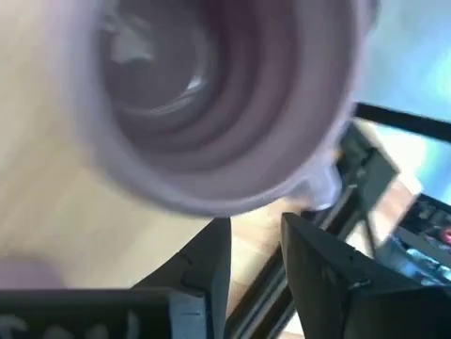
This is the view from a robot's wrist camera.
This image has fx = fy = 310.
how far is the ribbed lavender mug seen at (205,84) off the gripper centerline, left or right? Reply in plain English. Answer: I'd say 22 millimetres to the left.
How far should I advance the hand so its fingertips are level with the ribbed lavender mug seen at (205,84)? Reply in plain English. Answer: Something like 79 millimetres.
